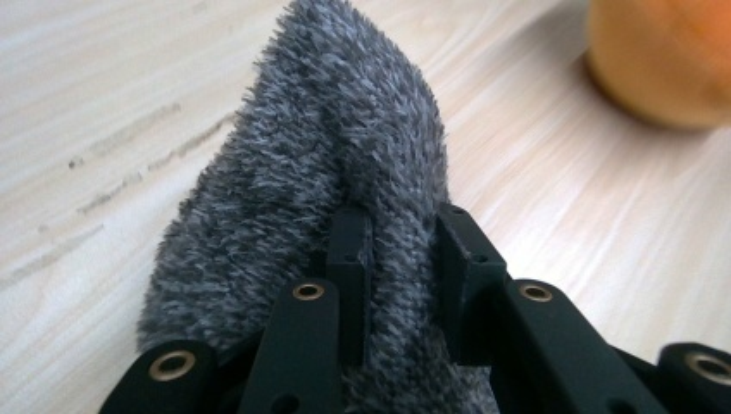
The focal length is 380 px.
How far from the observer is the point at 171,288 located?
99mm

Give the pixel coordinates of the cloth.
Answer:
(319,147)

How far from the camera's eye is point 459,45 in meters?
0.25

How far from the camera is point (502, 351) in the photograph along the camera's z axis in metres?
0.07

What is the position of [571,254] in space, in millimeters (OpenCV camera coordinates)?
(104, 24, 188)

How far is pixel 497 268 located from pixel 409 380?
0.03 metres

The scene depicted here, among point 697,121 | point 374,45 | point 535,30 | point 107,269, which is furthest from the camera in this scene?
point 535,30

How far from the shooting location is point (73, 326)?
0.462 ft

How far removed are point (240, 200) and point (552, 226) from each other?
0.530 ft

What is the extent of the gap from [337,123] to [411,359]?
5.9 centimetres

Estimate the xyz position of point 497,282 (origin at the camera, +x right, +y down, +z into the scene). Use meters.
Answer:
(0.026, 0.015, 0.074)

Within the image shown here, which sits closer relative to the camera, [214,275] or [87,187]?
[214,275]

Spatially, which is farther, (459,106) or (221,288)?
(459,106)

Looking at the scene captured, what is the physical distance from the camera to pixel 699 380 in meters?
0.05

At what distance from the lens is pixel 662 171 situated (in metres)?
0.22

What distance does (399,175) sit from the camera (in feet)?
0.29

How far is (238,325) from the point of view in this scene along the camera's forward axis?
94mm

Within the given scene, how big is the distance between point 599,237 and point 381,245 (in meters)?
0.16
